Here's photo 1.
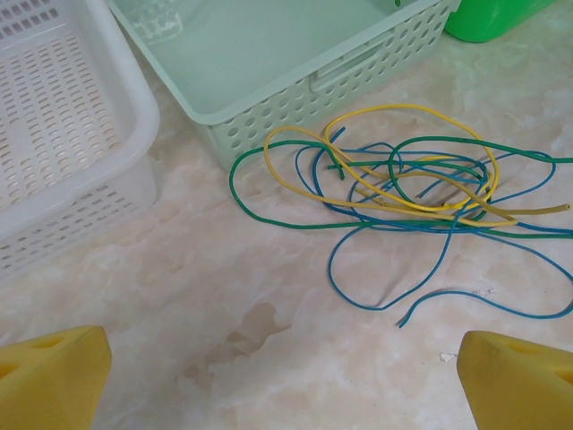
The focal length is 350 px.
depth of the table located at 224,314 25.4 centimeters
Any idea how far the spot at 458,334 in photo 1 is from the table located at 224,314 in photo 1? 16.2 centimeters
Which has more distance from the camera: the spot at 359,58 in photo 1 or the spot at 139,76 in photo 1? The spot at 359,58 in photo 1
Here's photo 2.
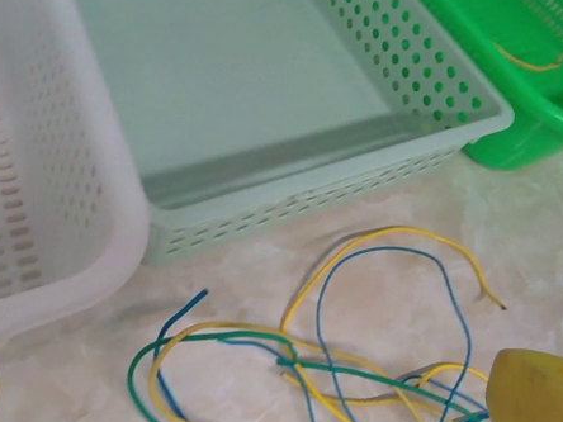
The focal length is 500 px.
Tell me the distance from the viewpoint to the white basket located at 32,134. 28.9 centimeters
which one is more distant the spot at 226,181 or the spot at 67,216 The spot at 226,181
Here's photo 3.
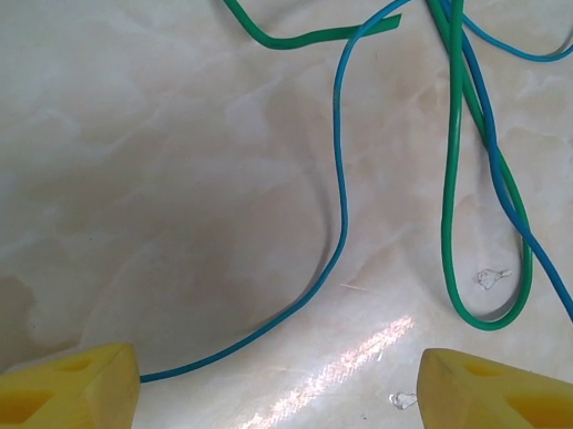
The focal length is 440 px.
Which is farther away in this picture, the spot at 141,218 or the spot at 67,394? The spot at 141,218
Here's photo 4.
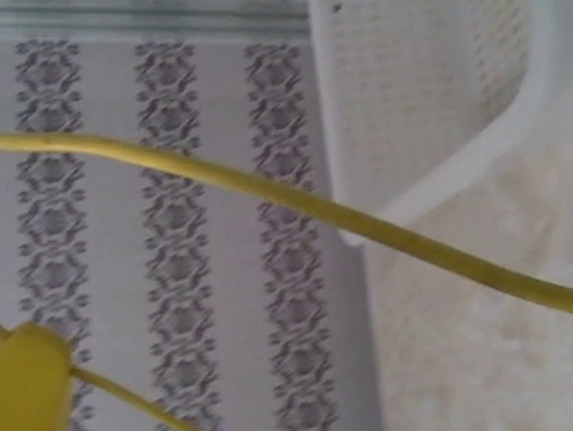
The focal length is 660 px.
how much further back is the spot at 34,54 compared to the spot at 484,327 31.1 centimeters
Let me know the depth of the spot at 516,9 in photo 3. 16.3 centimeters
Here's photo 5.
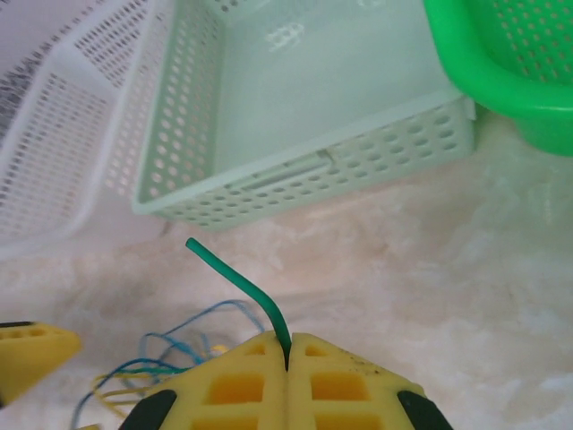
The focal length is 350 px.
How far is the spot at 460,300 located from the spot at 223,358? 17.6 centimeters
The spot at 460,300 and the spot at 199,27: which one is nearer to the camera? The spot at 460,300
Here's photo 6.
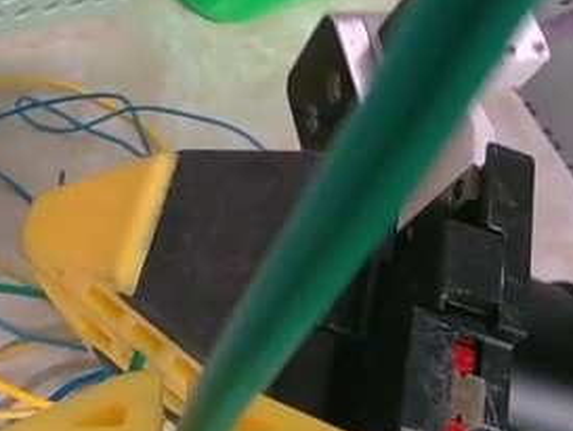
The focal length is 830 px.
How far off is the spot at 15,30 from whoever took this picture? 32.9 centimeters
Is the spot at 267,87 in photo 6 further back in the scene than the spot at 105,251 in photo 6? Yes
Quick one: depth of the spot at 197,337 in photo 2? 28.2 centimeters
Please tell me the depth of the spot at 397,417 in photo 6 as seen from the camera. 15.1 centimeters
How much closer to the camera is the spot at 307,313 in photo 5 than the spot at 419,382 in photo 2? 5.5 centimeters
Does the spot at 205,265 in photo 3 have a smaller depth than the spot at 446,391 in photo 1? Yes
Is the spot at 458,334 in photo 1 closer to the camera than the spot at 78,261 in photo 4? Yes
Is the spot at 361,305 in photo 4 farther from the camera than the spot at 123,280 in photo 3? Yes
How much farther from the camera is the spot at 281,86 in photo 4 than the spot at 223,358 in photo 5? 76.0 centimeters
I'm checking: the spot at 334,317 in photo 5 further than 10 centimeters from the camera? Yes
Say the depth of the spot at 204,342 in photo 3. 12.4 centimeters
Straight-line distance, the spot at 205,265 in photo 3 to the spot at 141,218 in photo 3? 2.2 centimeters
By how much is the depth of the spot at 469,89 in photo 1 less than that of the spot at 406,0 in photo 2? 5.3 centimeters
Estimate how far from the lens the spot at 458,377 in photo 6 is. 15.9 centimeters
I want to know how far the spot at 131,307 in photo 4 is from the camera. 73.5 centimeters
